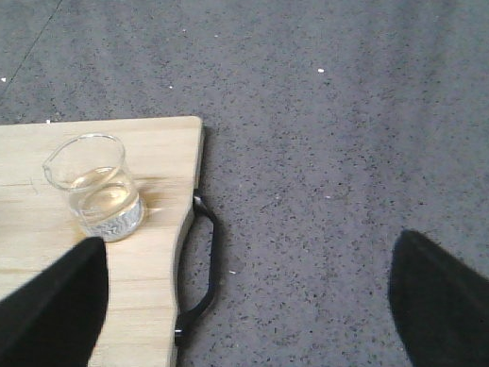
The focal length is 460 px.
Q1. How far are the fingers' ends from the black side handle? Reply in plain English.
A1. Around 18.3 cm, I'd say.

